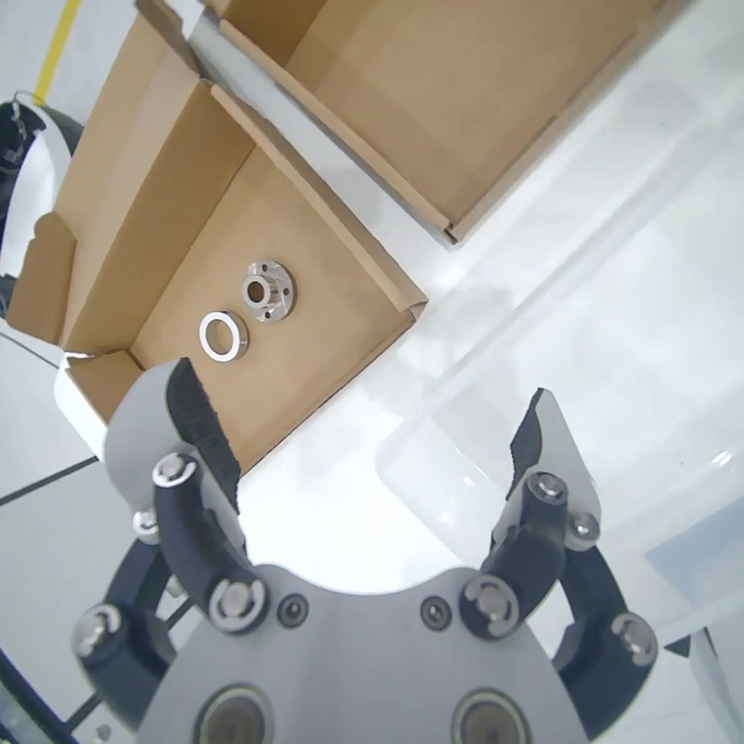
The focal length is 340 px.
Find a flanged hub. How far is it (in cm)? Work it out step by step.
Location: (267, 290)
Edge pixels: (261, 260), (276, 321)
Apparent size = √((276 - 261)² + (321 - 260)²) = 63 px
Physical size ≈ 5.7 cm
Depth = focal length · physical size / apparent size = 340 · 5.7 / 63 = 30.8 cm
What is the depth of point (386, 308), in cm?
28.1
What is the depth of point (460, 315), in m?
0.264
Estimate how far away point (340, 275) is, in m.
0.288
